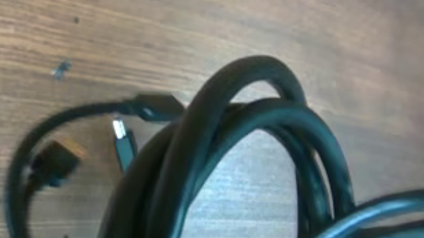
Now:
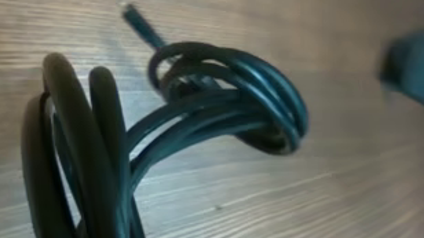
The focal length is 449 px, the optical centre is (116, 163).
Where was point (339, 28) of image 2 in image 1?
out of view
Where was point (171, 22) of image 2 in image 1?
[310, 69]
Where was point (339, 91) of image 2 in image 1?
out of view
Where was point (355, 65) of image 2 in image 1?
out of view
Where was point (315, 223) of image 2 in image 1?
out of view
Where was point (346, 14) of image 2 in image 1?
out of view
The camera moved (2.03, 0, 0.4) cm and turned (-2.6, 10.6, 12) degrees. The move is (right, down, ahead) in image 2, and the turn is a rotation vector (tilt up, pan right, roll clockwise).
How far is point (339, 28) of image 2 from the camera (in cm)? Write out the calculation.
In image 1: out of view, so can't triangulate
Depth by eye ≈ 53.1 cm
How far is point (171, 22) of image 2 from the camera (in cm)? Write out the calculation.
In image 1: (310, 69)
Lens distortion: small
Corrected for the turn = (310, 69) rotated by (2.6, -10.6, -12) degrees = (196, 25)
Shift in x = 196 - 171 = 25 px
Pixels from centre = 196 - 116 = 80 px
Depth = (focal length × move right - pixels from centre × move ahead) / shift = (449 × 2.03 - 80 × 0.4) / 25 = (911.47 - 32) / 25 = 879.47 / 25 = 35.2 cm
